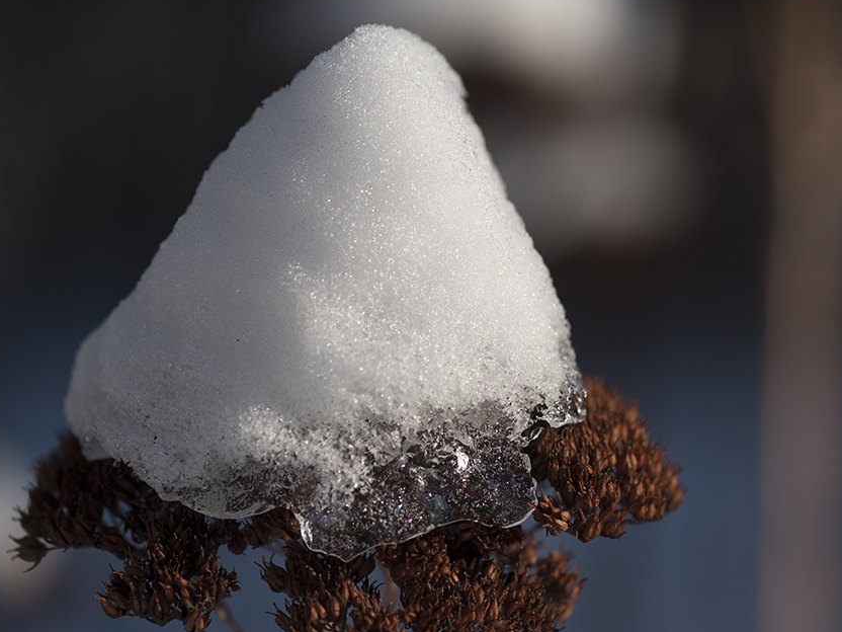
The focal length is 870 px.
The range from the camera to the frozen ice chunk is 10 centimetres.
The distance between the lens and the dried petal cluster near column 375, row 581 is 10 centimetres.
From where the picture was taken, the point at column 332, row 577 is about 10 centimetres away.
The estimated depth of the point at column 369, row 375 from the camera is 10 centimetres.
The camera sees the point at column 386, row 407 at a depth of 10 centimetres.
